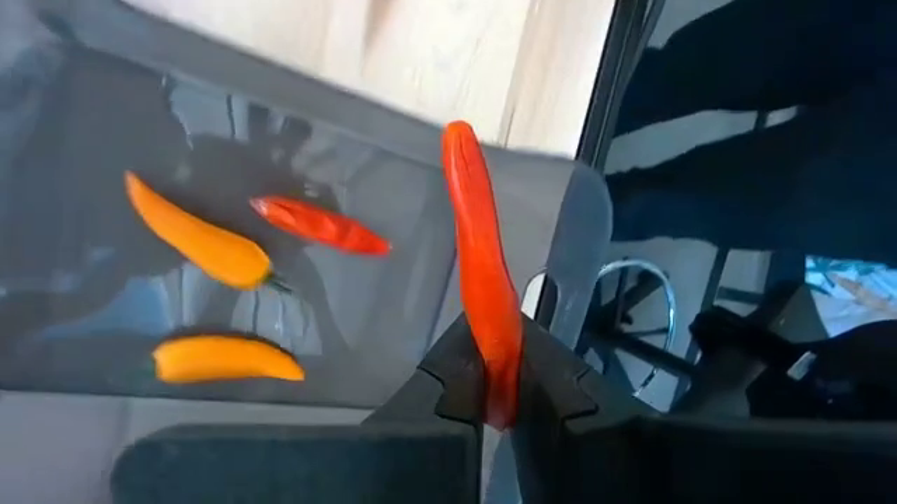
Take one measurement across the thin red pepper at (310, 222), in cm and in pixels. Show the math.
Real span ~ 6.0 cm
Edges: (250, 202), (389, 248)
Span in the image = sqrt((389 - 250)**2 + (248 - 202)**2) = 146 px
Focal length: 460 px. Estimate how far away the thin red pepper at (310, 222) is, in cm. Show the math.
Depth = focal length * real span / span in the image = 460 * 6.0 / 146 = 18.9 cm
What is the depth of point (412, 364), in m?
0.227
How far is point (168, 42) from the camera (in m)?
0.156
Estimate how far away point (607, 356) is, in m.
1.348
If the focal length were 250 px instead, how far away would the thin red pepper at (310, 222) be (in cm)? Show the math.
Depth = focal length * real span / span in the image = 250 * 6.0 / 146 = 10.3 cm
